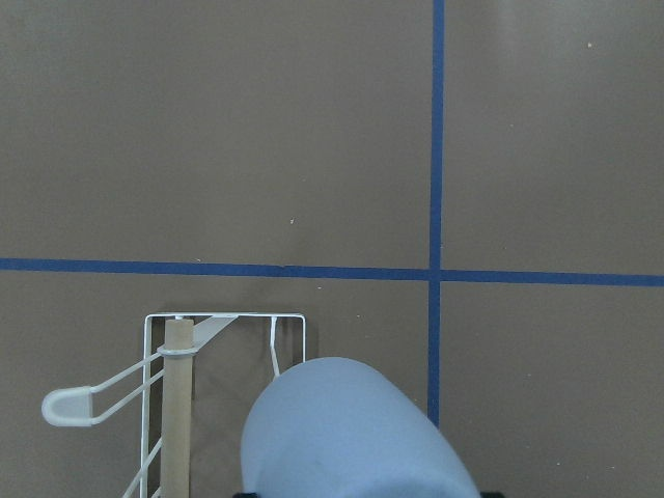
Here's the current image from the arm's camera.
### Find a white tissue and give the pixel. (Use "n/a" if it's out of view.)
n/a

### Camera distance of the spot at column 311, row 192 in centimetres? Answer in a sentence.
Looking through the camera, the spot at column 311, row 192 is about 42.1 cm away.

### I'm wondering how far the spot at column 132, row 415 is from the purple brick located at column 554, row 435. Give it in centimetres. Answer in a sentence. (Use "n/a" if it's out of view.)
n/a

### How far does the bar located at column 177, row 415 lie from the point of view of this shot in centimetres? Answer in a sentence. (Use "n/a" if it's out of view.)
Along the camera's viewing axis, the bar located at column 177, row 415 is 23.9 cm out.

